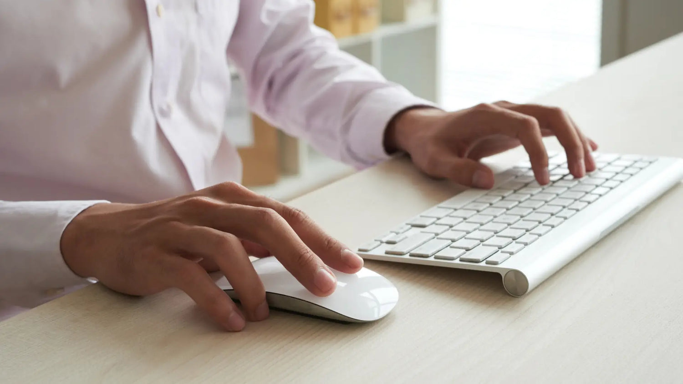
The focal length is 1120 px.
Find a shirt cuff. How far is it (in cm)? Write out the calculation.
Position in the image: (378, 123)
Edges: (352, 159), (403, 87)
Apparent size = sqrt((403 - 352)**2 + (159 - 87)**2) = 88 px
Physical size ~ 7.2 cm
Distance from the camera = focal length * physical size / apparent size = 1120 * 7.2 / 88 = 91.6 cm
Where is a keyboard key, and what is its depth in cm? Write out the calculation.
Position in the image: (410, 243)
Edges: (384, 252), (433, 234)
Apparent size = sqrt((433 - 384)**2 + (252 - 234)**2) = 52 px
Physical size ~ 3.2 cm
Distance from the camera = focal length * physical size / apparent size = 1120 * 3.2 / 52 = 68.9 cm
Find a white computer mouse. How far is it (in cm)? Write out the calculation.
Position in the image: (336, 305)
Edges: (216, 281), (396, 301)
Apparent size = sqrt((396 - 216)**2 + (301 - 281)**2) = 181 px
Physical size ~ 10.1 cm
Distance from the camera = focal length * physical size / apparent size = 1120 * 10.1 / 181 = 62.5 cm
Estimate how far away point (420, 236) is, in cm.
69.0
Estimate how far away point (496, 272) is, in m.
0.645
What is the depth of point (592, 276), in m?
0.654
